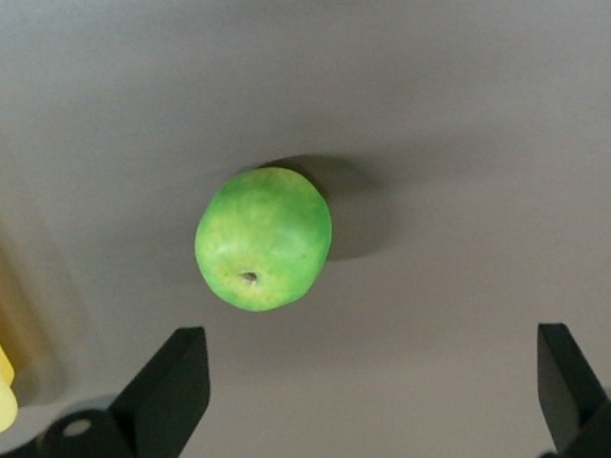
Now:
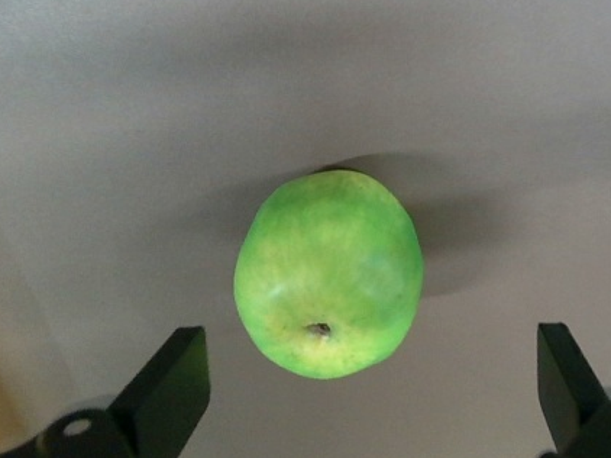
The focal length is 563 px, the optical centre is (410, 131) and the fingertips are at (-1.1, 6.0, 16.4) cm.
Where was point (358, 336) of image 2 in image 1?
[275, 282]
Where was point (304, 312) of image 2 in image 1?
[238, 264]
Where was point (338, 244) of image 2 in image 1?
[261, 220]
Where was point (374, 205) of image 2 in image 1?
[292, 193]
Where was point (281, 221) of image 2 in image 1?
[225, 203]
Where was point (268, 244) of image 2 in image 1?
[216, 218]
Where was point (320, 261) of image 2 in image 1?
[248, 231]
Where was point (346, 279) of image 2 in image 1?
[265, 243]
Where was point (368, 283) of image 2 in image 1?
[281, 246]
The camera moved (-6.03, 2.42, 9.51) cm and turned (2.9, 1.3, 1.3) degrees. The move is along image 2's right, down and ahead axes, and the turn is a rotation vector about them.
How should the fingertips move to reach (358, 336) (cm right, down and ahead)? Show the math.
Same point in image 1: (275, 282)
Lens distortion: small
Without the rotation = (275, 282) rotated by (-2.9, -1.3, -1.3) degrees = (263, 317)
Parallax in x = 263 − 358 = -95 px
Pixels from centre = 263 − 410 = -147 px
Depth = (focal length × move right − pixels from centre × move ahead) / parallax = (563 × (-6.03) − (-147) × 9.51) / (-95) = (-3394.89 − (-1397.97)) / (-95) = -1996.92 / (-95) = 21.0 cm
Right of the camera = (x − centre x) × depth / focal length = (358 − 410) × 21.0 / 563 = -1.9 cm
Down from the camera = (y − centre y) × depth / focal length = (336 − 131) × 21.0 / 563 = 7.6 cm
Offset = (right, down, depth) − fingertips = (-1.9, 7.6, 21.0) − (-1.1, 6.0, 16.4) = (-0.8, 1.6, 4.6) cm
Would closing now pinch that exact spot? no
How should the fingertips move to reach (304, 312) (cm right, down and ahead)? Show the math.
Same point in image 1: (238, 264)
Lens distortion: small
Without the rotation = (238, 264) rotated by (-2.9, -1.3, -1.3) degrees = (225, 300)
Parallax in x = 225 − 304 = -79 px
Pixels from centre = 225 − 410 = -185 px
Depth = (focal length × move right − pixels from centre × move ahead) / parallax = (563 × (-6.03) − (-185) × 9.51) / (-79) = (-3394.89 − (-1759.35)) / (-79) = -1635.54 / (-79) = 20.7 cm
Right of the camera = (x − centre x) × depth / focal length = (304 − 410) × 20.7 / 563 = -3.9 cm
Down from the camera = (y − centre y) × depth / focal length = (312 − 131) × 20.7 / 563 = 6.7 cm
Offset = (right, down, depth) − fingertips = (-3.9, 6.7, 20.7) − (-1.1, 6.0, 16.4) = (-2.8, 0.7, 4.3) cm
Would closing now pinch that exact spot? no
